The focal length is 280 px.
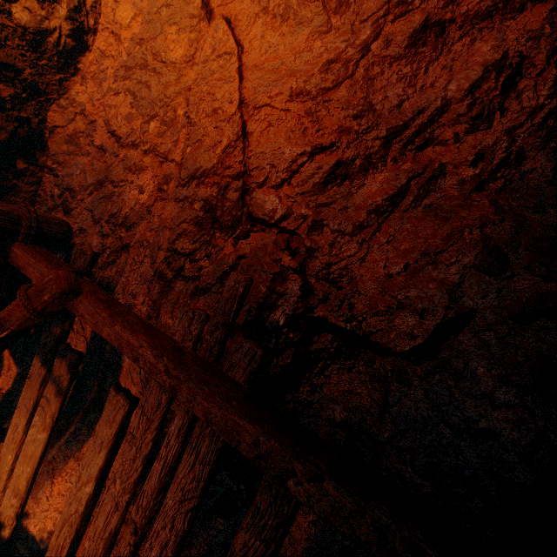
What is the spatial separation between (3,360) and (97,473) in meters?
2.31

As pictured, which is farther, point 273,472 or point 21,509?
point 21,509

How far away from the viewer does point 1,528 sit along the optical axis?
2.52m

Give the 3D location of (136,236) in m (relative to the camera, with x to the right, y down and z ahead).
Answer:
(-1.32, -0.39, 2.58)

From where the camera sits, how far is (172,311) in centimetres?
227

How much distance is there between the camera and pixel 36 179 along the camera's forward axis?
303 centimetres

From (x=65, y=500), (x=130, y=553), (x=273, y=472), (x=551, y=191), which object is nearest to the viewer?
(x=273, y=472)

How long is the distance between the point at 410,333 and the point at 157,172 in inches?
97.4

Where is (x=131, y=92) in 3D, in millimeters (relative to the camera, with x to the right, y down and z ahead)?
(-1434, -1817, 2723)

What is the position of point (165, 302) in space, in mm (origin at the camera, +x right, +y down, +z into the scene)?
(-937, 199, 2316)

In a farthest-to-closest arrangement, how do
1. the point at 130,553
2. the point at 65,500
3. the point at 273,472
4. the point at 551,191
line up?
the point at 65,500, the point at 130,553, the point at 551,191, the point at 273,472

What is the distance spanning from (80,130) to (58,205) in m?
0.83

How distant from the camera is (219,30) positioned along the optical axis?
2510 mm

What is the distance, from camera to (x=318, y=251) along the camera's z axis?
6.25 feet

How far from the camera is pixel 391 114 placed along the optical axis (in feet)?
6.32

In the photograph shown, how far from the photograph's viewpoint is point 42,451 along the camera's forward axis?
242 cm

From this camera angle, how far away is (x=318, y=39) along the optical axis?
2090 millimetres

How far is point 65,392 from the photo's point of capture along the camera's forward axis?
2375 mm

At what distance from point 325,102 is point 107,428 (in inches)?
114

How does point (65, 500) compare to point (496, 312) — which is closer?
point (496, 312)

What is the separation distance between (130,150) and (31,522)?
3620 mm

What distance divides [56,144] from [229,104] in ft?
7.10

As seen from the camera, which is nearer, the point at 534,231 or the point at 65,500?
the point at 534,231
